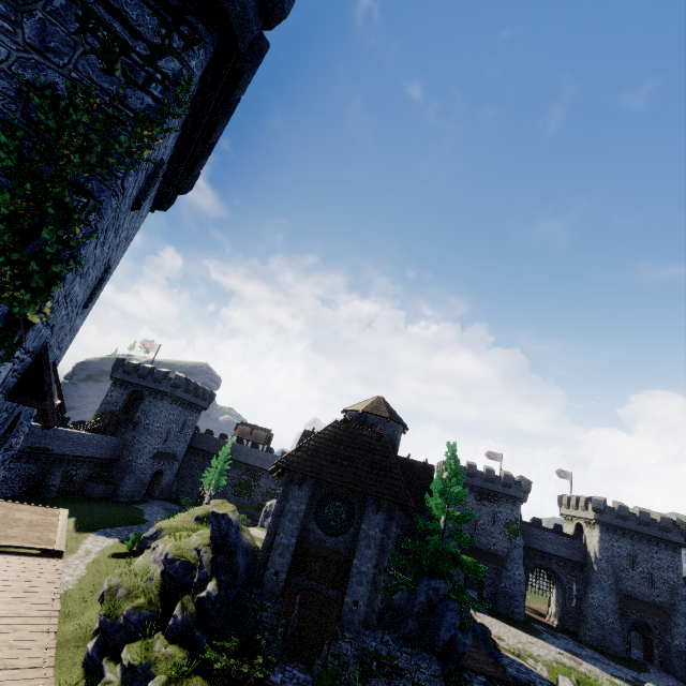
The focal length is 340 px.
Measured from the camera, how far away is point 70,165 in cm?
612

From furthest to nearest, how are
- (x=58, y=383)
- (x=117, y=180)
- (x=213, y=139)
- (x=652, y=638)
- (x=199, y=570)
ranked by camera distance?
(x=652, y=638) → (x=199, y=570) → (x=213, y=139) → (x=58, y=383) → (x=117, y=180)

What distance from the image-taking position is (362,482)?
16.9 metres

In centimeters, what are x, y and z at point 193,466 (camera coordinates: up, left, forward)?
(-2111, 2550, 5850)

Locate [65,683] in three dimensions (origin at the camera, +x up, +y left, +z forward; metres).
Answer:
(-13.29, 10.82, 13.39)

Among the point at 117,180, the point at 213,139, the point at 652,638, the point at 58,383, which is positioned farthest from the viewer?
the point at 652,638

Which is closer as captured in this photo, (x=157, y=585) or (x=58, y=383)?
(x=58, y=383)

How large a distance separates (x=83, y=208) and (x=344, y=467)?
595 inches

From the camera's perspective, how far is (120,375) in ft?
164

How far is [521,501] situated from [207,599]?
47.6 m

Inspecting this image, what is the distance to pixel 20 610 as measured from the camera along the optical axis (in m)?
8.18

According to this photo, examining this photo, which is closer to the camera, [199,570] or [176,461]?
[199,570]

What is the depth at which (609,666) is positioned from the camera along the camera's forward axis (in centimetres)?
3584

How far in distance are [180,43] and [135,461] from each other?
164 ft

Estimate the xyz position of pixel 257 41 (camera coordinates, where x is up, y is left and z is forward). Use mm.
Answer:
(9656, 2727, 10977)

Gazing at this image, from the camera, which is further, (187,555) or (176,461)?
(176,461)

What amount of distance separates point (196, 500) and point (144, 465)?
1387 centimetres

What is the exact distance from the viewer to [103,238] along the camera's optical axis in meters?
7.70

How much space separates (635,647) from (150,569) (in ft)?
214

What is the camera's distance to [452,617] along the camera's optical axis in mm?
14453

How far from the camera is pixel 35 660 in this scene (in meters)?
6.84

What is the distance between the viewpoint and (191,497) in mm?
56625

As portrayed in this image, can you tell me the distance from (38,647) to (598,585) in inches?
2344
